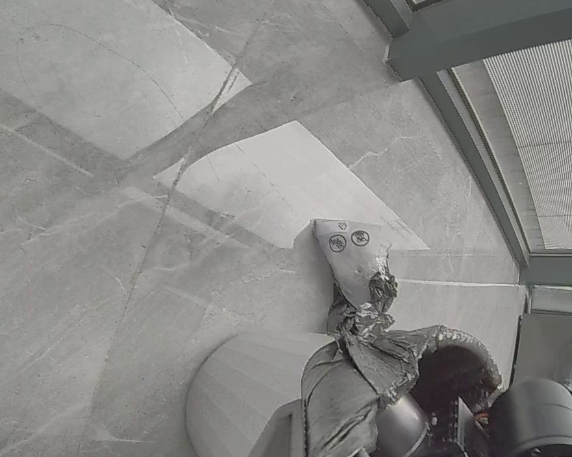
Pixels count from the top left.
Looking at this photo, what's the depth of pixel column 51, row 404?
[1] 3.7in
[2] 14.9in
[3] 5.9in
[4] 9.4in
4
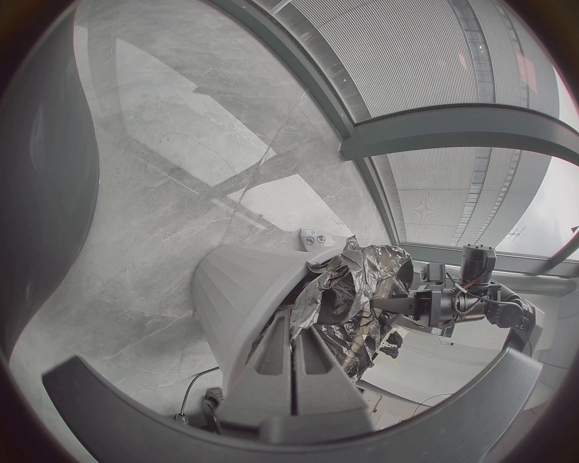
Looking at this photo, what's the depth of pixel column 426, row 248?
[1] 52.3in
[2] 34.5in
1
